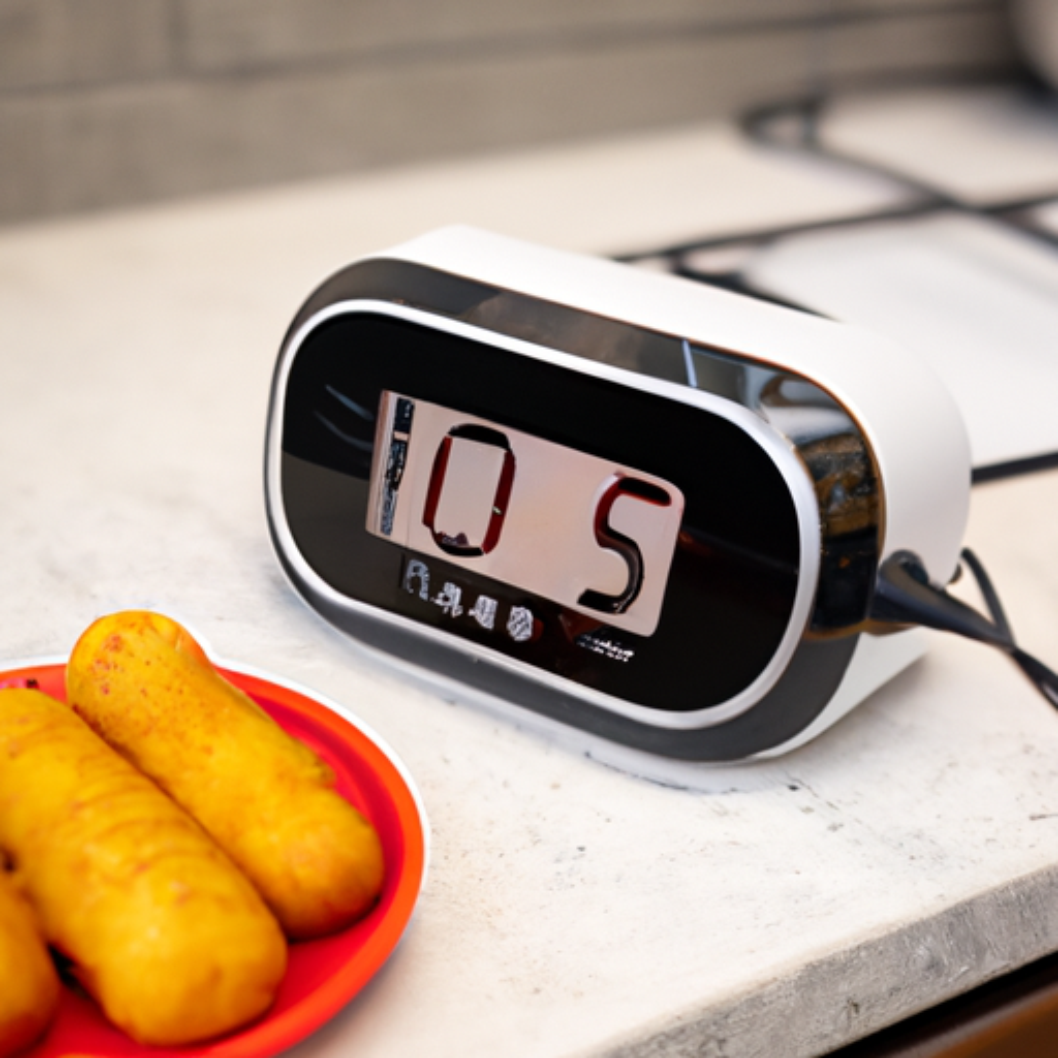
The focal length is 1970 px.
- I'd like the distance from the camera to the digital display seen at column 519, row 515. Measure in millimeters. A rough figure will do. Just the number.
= 507
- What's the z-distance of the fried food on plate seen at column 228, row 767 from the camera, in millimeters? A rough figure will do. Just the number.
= 451
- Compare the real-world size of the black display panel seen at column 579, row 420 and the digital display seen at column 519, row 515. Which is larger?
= black display panel
